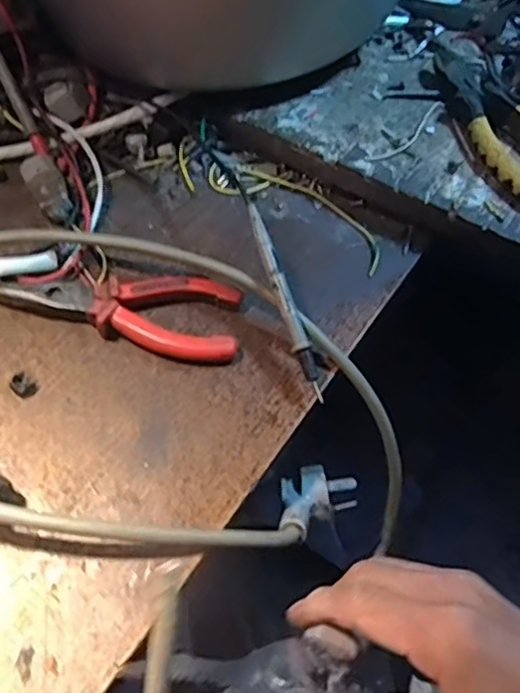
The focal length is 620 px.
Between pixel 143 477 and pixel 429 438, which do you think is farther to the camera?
pixel 429 438

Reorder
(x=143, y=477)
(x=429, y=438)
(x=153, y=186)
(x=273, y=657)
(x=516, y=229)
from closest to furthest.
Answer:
(x=273, y=657) → (x=143, y=477) → (x=516, y=229) → (x=153, y=186) → (x=429, y=438)

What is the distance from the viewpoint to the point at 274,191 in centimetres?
44.1

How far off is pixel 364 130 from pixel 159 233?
0.17 m

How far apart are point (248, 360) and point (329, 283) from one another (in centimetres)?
8.1

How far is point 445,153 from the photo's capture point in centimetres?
42.2

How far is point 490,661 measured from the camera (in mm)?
259

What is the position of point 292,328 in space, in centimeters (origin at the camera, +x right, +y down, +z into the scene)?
(1.9, -1.1, 34.8)

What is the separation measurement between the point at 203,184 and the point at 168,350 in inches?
5.71

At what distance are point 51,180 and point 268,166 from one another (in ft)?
0.50

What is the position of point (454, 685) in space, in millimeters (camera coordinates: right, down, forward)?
(80, 138, 258)

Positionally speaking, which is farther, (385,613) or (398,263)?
(398,263)

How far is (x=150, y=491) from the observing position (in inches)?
12.72

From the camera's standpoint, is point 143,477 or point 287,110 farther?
point 287,110

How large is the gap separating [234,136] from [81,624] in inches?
13.07

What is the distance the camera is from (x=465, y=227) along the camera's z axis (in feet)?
1.29

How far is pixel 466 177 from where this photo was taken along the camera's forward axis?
16.22 inches

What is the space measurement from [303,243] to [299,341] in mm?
101

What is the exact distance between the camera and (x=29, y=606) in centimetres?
29.2

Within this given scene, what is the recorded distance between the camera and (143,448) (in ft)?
1.10

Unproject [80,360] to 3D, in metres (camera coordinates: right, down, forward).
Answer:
(-0.104, 0.007, 0.363)

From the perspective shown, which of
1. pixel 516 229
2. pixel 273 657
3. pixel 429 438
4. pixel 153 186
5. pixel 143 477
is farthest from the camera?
pixel 429 438

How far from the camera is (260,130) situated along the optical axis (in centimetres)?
43.5
